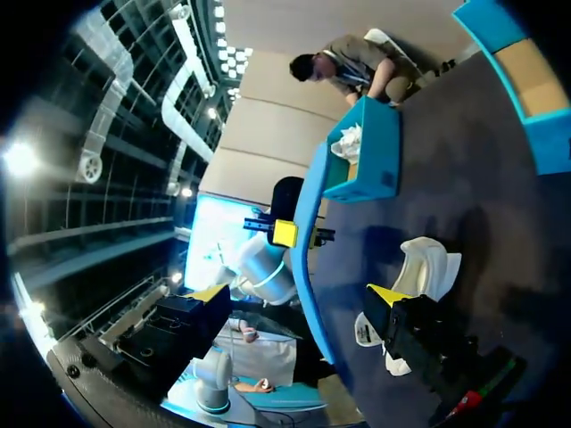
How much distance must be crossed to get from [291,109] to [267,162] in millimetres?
863

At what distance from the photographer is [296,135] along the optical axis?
2.31 m

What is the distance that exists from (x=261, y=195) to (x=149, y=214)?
15.871ft

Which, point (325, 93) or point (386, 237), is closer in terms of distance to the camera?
point (386, 237)

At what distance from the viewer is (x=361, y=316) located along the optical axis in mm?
276

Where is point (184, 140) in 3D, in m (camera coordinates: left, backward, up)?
(3.459, -4.579, 2.393)

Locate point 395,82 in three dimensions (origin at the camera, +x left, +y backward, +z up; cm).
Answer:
(-52.0, -70.5, 73.2)

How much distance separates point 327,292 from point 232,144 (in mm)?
2111

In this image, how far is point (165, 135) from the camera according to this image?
423.3 cm

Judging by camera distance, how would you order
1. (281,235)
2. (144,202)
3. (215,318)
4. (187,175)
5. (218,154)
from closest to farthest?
(215,318)
(281,235)
(218,154)
(144,202)
(187,175)

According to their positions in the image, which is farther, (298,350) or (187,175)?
(187,175)

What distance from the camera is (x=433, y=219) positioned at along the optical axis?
33.8 cm

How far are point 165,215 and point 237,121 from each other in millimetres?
5041

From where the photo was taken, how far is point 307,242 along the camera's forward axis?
0.16m

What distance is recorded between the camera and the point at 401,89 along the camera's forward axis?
711 millimetres

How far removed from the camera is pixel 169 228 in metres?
5.33

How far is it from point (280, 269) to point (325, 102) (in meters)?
2.57

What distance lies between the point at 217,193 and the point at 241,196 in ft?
0.92

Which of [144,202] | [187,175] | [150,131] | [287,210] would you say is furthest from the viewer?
[187,175]

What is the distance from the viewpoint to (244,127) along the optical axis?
85.52 inches

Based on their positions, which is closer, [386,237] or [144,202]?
[386,237]

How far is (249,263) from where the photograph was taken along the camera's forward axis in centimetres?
41.5

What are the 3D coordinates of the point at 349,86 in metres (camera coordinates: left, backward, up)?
(-0.387, -1.130, 1.014)
